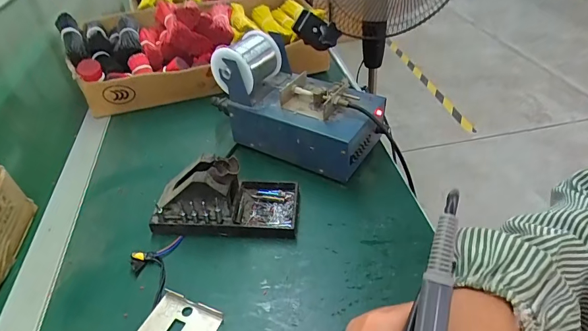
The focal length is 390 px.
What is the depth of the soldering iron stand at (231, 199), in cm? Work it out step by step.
Edges: (155, 203), (299, 207)
Actual size ≈ 16.1 cm
Size in the image = √((299 − 155)² + (207 − 203)²) = 144 px
Distance from the camera = focal length × actual size / size in the image = 390 × 16.1 / 144 = 43.6 cm
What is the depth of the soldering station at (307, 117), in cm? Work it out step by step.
Edges: (211, 56), (372, 149)
Actual size ≈ 24.5 cm
Size in the image = √((372 − 211)² + (149 − 56)²) = 186 px
Distance from the camera = focal length × actual size / size in the image = 390 × 24.5 / 186 = 51.4 cm
